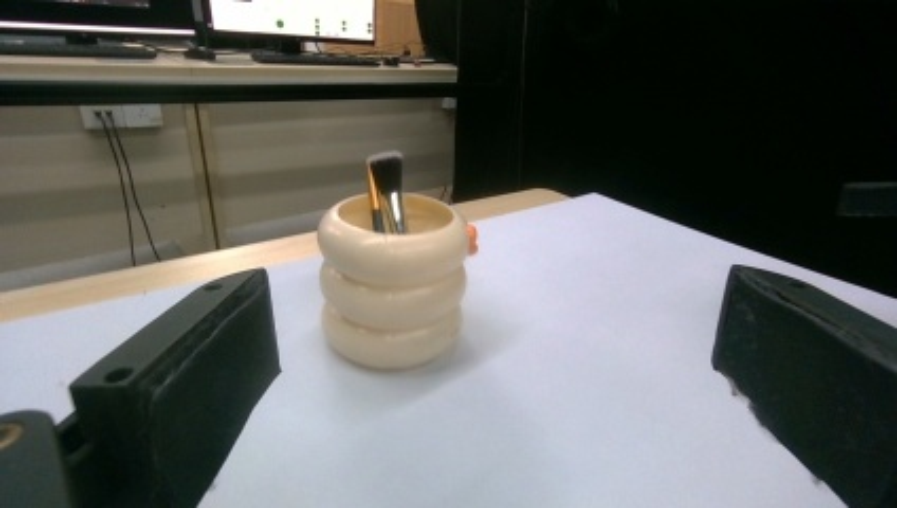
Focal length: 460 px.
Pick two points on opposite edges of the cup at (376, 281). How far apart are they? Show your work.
True span ≈ 9.5 cm
Edge pixels: (320, 284), (463, 278)
Span in pixels = √((463 − 320)² + (284 − 278)²) = 143 px
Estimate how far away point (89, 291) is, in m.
0.402
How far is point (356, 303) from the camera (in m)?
0.288
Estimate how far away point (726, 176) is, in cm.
112.8
